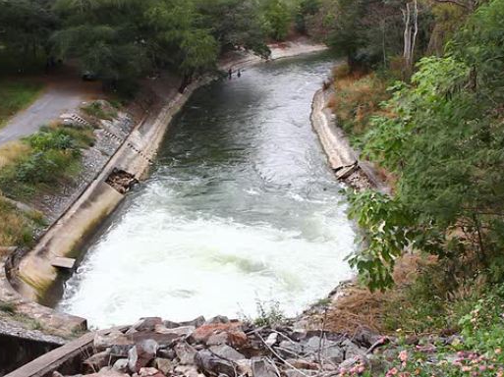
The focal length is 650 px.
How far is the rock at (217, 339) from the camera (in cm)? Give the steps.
Edge pixels: (206, 341), (228, 338)
Actual size ≈ 31.8 cm
Apparent size = √((228 - 206)² + (341 - 338)²) = 22 px
Depth = focal length × actual size / apparent size = 650 × 31.8 / 22 = 939.5 cm
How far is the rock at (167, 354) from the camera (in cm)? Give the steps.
Edge pixels: (157, 351), (176, 355)
Actual size ≈ 26.9 cm
Apparent size = √((176 - 157)² + (355 - 351)²) = 19 px
Depth = focal length × actual size / apparent size = 650 × 26.9 / 19 = 920.3 cm
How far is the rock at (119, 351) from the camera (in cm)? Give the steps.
Edge pixels: (109, 348), (131, 348)
Actual size ≈ 32.0 cm
Apparent size = 131 - 109 = 22 px
Depth = focal length × actual size / apparent size = 650 × 32.0 / 22 = 945.5 cm
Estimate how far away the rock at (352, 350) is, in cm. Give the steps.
Edge pixels: (342, 348), (366, 348)
Actual size ≈ 32.3 cm
Apparent size = 366 - 342 = 24 px
Depth = focal length × actual size / apparent size = 650 × 32.3 / 24 = 874.8 cm
